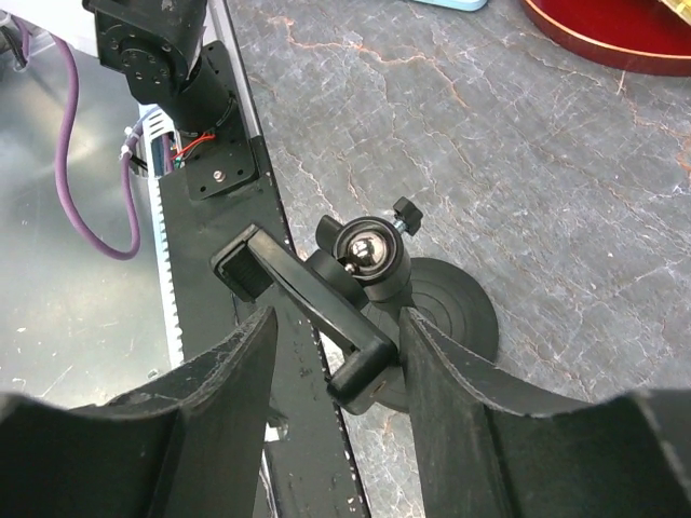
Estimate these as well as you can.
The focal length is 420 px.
[INFO] distance from camera to the spot at pixel (533, 49): 37 cm.
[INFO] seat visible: No.
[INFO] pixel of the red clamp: Can't see any red clamp.
[INFO] the spot at pixel (504, 247) camera distance: 32 cm.
[INFO] clamp position in the image: (302, 302)
